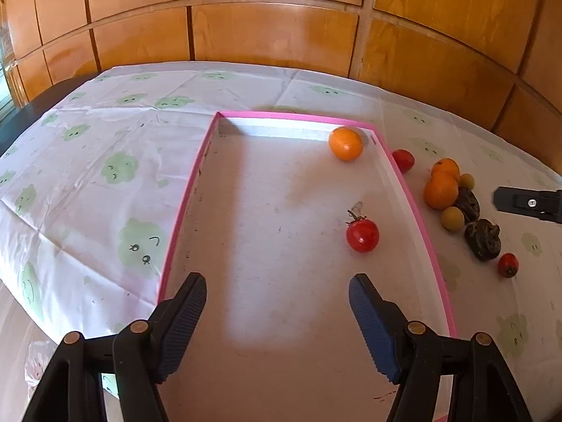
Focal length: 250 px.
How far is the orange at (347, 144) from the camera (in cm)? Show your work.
Actual size ≈ 3.8 cm
Endpoints: (328, 144), (364, 144)
Apparent size = 364 − 328 = 36 px
Depth = focal length × actual size ÷ apparent size = 250 × 3.8 ÷ 36 = 26.4 cm
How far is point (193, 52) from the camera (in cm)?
49.2
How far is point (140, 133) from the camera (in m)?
0.286
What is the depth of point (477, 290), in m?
0.173
